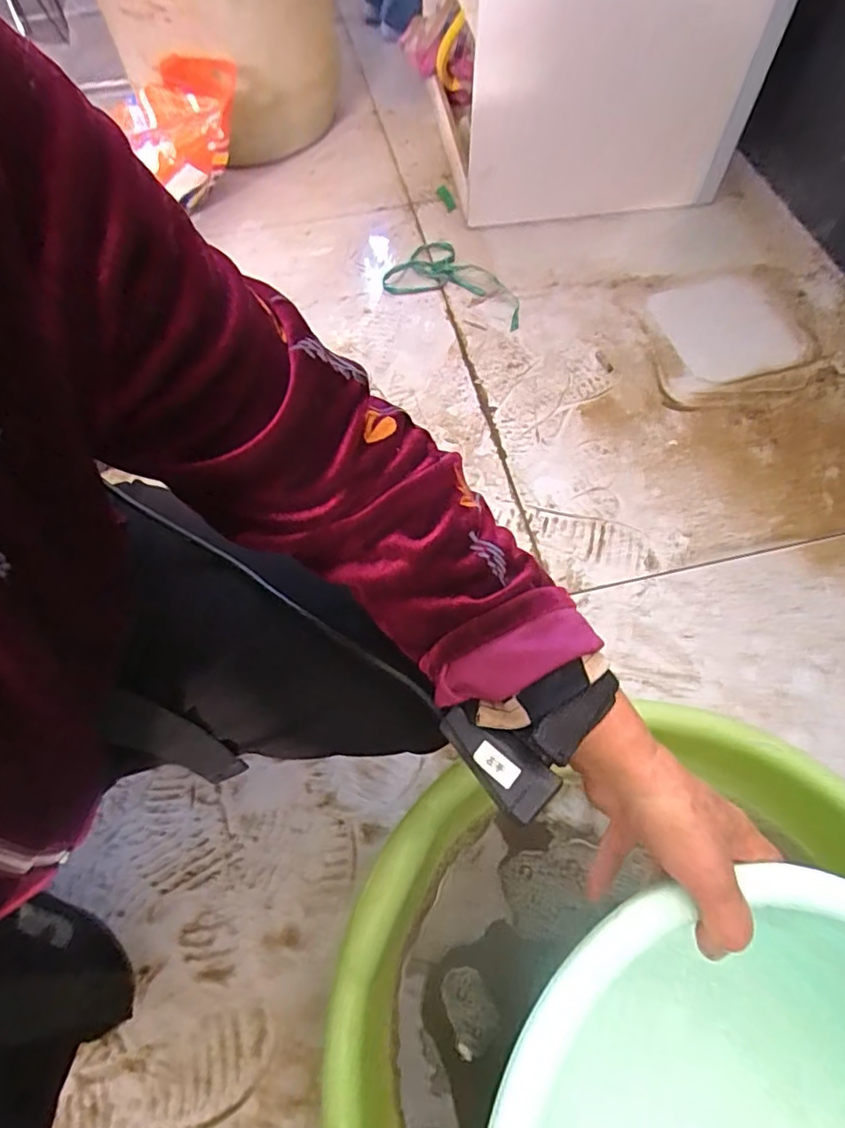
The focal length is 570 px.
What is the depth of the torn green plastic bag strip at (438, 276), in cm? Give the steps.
Edges: (383, 275), (519, 317)
True size ~ 23.7 cm
Apparent size = sqrt((519 - 383)**2 + (317 - 275)**2) = 142 px
Distance from the camera = focal length * true size / apparent size = 570 * 23.7 / 142 = 95.1 cm
